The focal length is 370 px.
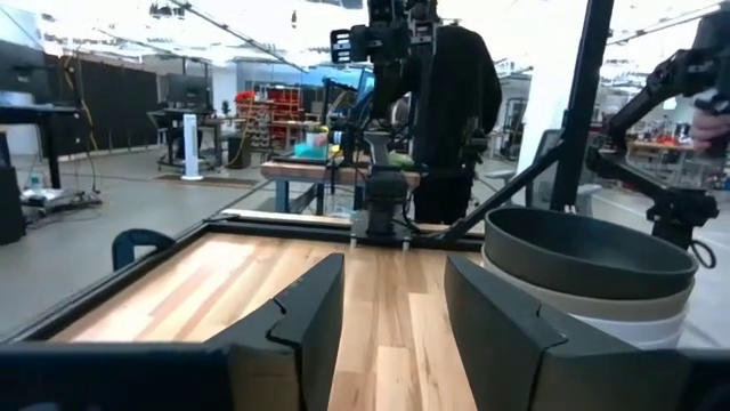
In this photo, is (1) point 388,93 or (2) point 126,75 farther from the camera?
(2) point 126,75

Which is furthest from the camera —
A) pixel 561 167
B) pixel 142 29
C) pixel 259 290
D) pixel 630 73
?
pixel 142 29

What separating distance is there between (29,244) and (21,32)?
9.401ft

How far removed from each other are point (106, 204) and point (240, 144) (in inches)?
86.92

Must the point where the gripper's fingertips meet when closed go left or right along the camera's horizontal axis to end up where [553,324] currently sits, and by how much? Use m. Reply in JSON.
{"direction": "right", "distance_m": 0.023}

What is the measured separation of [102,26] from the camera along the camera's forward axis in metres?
4.785

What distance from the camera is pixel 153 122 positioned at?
5618 mm

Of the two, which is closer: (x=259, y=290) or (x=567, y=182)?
(x=259, y=290)

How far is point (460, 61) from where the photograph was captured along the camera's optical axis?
1.746 m

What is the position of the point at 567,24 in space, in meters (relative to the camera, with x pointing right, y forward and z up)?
(1.967, 3.598, 1.812)

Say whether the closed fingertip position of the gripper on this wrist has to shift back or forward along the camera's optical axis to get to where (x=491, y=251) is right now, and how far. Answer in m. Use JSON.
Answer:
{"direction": "forward", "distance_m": 0.189}

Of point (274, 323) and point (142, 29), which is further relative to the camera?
point (142, 29)

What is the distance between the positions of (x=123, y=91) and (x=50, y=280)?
3.759m

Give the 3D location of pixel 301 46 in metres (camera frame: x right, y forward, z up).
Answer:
(-0.985, 5.509, 2.431)

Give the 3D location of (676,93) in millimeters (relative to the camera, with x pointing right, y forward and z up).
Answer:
(624, 736, 233)

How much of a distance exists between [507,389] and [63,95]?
15.701 feet

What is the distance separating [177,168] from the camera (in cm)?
563.0

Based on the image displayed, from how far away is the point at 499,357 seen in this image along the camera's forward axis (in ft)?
0.243

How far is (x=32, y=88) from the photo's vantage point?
3.386 m

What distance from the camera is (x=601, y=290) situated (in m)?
0.237

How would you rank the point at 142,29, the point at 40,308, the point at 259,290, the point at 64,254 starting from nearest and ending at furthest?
the point at 259,290 < the point at 40,308 < the point at 64,254 < the point at 142,29

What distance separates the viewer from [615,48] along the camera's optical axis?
4.395 meters

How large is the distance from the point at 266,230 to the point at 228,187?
4.426 metres

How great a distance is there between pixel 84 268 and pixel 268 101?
360.9 cm

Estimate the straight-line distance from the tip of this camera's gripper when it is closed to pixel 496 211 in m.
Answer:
0.256

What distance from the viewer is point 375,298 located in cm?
54.6

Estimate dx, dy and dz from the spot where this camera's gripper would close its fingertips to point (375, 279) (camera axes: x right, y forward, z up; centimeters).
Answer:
(0.4, 50.3, -9.7)
